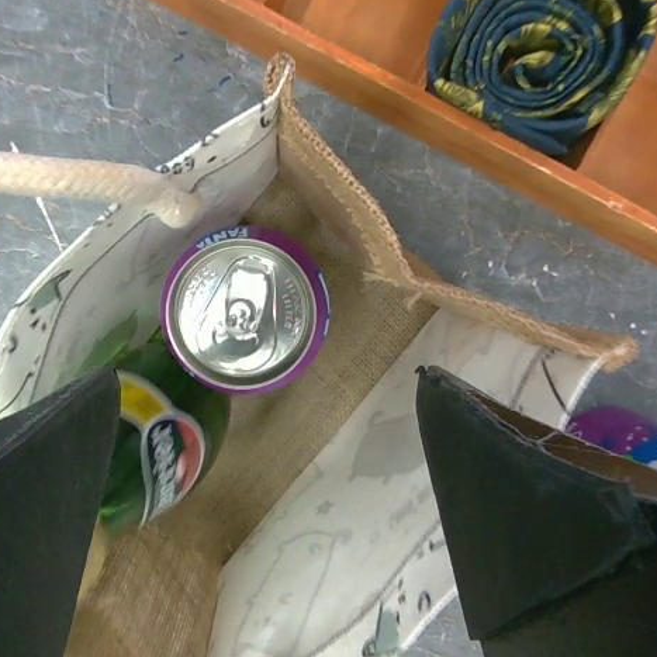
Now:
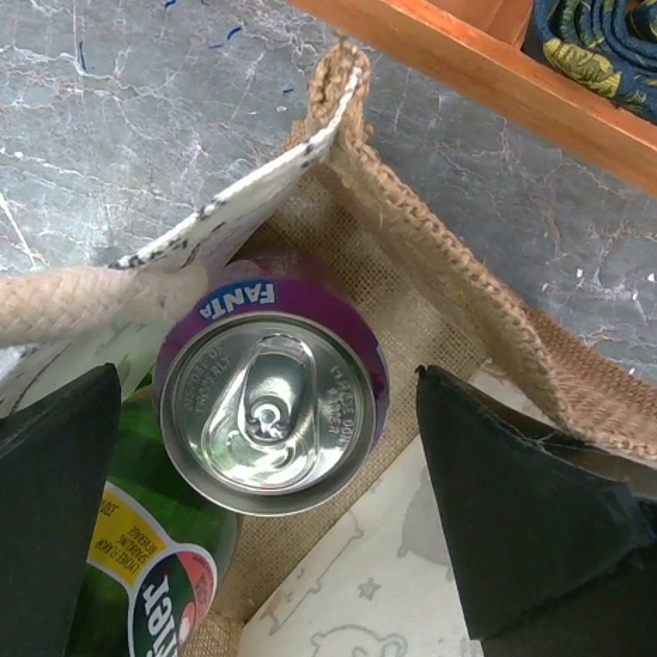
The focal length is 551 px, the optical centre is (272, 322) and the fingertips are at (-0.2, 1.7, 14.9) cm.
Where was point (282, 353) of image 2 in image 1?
[252, 268]
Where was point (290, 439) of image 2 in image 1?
[256, 331]
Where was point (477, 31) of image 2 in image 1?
[394, 77]
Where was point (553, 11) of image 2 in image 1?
[444, 65]
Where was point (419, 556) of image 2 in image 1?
[364, 476]
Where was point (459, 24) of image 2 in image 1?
[381, 72]
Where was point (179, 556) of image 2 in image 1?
[177, 423]
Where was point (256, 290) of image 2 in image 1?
[235, 231]
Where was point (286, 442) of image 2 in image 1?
[253, 333]
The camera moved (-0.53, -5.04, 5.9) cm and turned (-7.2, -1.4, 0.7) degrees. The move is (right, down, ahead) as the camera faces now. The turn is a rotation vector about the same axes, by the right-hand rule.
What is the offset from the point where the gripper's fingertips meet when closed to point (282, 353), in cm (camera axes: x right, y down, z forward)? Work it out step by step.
In image 1: (252, 268)
Lens distortion: small
With the camera's turn undone = (252, 268) rotated by (7.2, 1.4, -0.7) degrees = (264, 197)
Shift in y = 197 - 353 = -156 px
Pixels from centre = 197 - 322 = -125 px
Depth = (focal length · move down - pixels from centre · move ahead) / shift = (551 · (-5.04) - (-125) · 5.9) / (-156) = (-2777.04 - (-737.5)) / (-156) = -2039.54 / (-156) = 13.1 cm
Right of the camera = (x - centre x) · depth / focal length = (282 - 272) · 13.1 / 551 = 0.2 cm
Down from the camera = (y - centre y) · depth / focal length = (353 - 322) · 13.1 / 551 = 0.7 cm
Offset = (right, down, depth) - fingertips = (0.2, 0.7, 13.1) - (-0.2, 1.7, 14.9) = (0.4, -1.0, -1.8) cm
Between the fingers? no
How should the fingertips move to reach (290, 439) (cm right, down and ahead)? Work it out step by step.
In image 1: (256, 331)
Lens distortion: small
With the camera's turn undone = (256, 331) rotated by (7.2, 1.4, -0.7) degrees = (269, 262)
Shift in y = 262 - 439 = -177 px
Pixels from centre = 262 - 322 = -60 px
Depth = (focal length · move down - pixels from centre · move ahead) / shift = (551 · (-5.04) - (-60) · 5.9) / (-177) = (-2777.04 - (-354)) / (-177) = -2423.04 / (-177) = 13.7 cm
Right of the camera = (x - centre x) · depth / focal length = (290 - 272) · 13.7 / 551 = 0.4 cm
Down from the camera = (y - centre y) · depth / focal length = (439 - 322) · 13.7 / 551 = 2.9 cm
Offset = (right, down, depth) - fingertips = (0.4, 2.9, 13.7) - (-0.2, 1.7, 14.9) = (0.6, 1.2, -1.2) cm
Between the fingers? yes
